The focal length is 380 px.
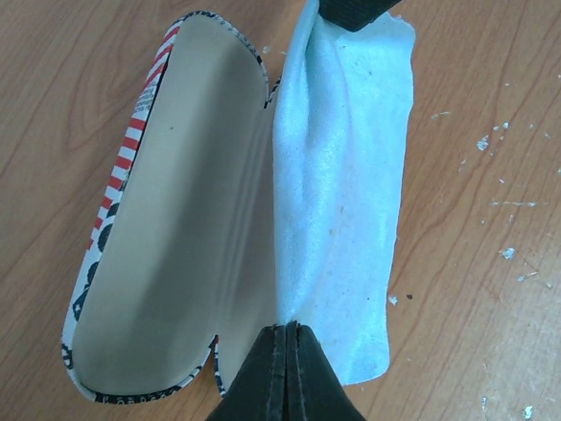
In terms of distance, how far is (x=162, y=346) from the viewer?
145 mm

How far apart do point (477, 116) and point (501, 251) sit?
0.232 feet

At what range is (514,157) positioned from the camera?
7.38 inches

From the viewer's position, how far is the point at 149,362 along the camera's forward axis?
0.141 meters

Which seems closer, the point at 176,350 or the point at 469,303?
the point at 176,350

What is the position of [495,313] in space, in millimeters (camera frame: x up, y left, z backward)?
(-46, -97, -168)

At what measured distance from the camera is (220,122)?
0.174m

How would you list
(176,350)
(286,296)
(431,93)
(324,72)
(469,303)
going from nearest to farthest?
1. (286,296)
2. (324,72)
3. (176,350)
4. (469,303)
5. (431,93)

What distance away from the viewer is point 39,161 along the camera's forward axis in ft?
0.628

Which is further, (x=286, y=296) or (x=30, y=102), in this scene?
(x=30, y=102)

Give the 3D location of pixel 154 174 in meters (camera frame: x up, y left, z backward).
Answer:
(0.014, 0.049, -0.146)

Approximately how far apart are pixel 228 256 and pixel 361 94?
0.087 metres

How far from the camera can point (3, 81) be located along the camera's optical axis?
0.670ft

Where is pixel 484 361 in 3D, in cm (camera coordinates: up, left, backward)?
(-6.6, -9.0, -16.3)

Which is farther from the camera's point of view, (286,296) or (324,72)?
(324,72)

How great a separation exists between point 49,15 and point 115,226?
164 millimetres

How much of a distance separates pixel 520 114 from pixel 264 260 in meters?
0.153

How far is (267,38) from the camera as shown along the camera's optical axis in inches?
8.21

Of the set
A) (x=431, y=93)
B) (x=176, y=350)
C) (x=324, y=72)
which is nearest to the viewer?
(x=324, y=72)

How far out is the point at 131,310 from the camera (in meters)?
0.137

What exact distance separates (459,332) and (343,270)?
0.079 metres

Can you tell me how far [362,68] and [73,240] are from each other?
152 mm

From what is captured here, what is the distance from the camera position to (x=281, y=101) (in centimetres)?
11.8
